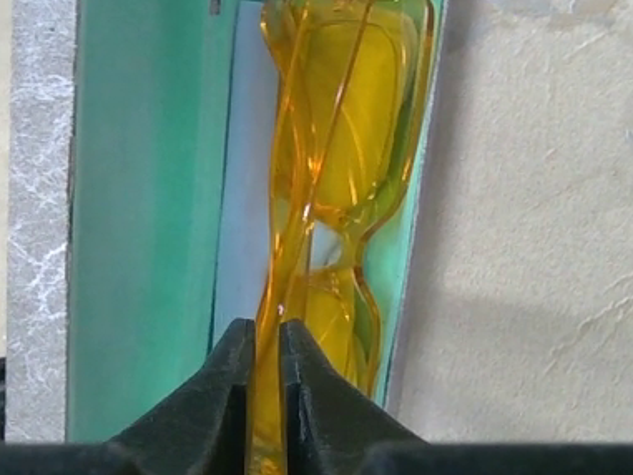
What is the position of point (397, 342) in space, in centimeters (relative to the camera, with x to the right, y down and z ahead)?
(2.5, 3.2, 20.0)

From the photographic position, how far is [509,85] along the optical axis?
18.6cm

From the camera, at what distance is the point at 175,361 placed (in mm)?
193

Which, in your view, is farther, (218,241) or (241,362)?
(218,241)

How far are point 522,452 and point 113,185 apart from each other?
0.130 meters

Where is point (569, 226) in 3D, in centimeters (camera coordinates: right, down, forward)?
(7.0, -0.3, 18.5)

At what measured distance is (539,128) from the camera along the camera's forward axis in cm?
18.5

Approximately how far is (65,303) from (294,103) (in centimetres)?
8.1

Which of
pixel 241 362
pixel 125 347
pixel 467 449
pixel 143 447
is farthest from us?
pixel 125 347

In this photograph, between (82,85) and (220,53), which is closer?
(82,85)

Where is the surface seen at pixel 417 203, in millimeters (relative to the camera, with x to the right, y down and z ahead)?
(28, -10, 188)

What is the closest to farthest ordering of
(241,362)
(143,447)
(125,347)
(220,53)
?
(143,447), (241,362), (125,347), (220,53)

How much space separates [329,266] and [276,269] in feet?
0.050

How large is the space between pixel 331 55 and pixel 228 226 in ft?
0.196

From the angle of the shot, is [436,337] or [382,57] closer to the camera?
[382,57]

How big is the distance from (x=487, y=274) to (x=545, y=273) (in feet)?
0.052

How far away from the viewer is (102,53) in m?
0.138

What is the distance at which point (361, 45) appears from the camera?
172 mm

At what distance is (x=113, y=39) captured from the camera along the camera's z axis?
0.142 metres

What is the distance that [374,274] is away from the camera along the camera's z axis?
19.4 centimetres

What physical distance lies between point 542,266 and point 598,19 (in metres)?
0.067

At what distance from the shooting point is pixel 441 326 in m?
0.198

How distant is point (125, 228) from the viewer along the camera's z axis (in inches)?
6.17
